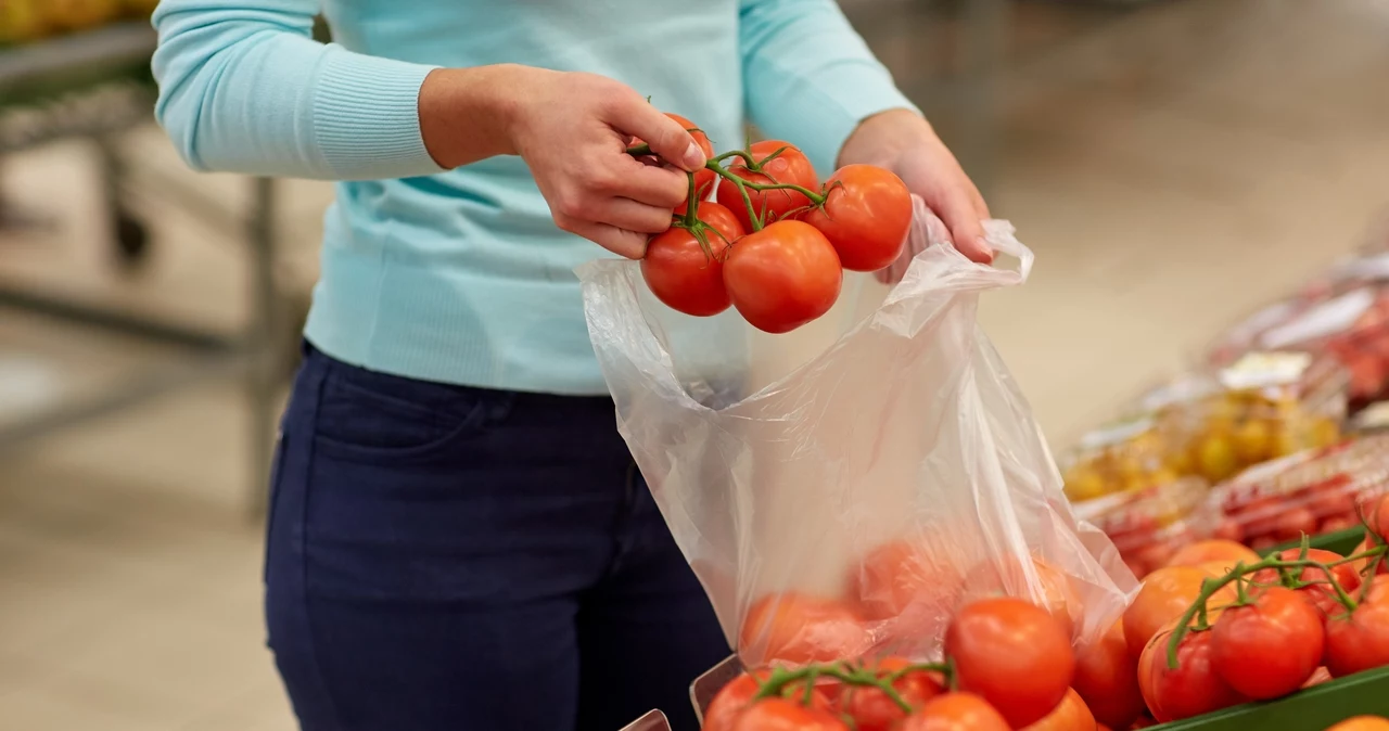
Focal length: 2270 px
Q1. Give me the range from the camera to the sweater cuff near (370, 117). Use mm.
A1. Roughly 1261 mm

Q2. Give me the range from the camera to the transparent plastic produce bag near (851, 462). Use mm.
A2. Roughly 1323 mm

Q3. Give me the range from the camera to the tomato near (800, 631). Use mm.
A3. Roughly 1294 mm

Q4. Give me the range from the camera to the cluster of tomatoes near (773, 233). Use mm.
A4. Roughly 1215 mm

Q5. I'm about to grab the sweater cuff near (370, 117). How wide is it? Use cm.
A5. Roughly 8.0 cm

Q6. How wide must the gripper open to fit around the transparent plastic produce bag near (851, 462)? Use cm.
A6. Roughly 27.4 cm

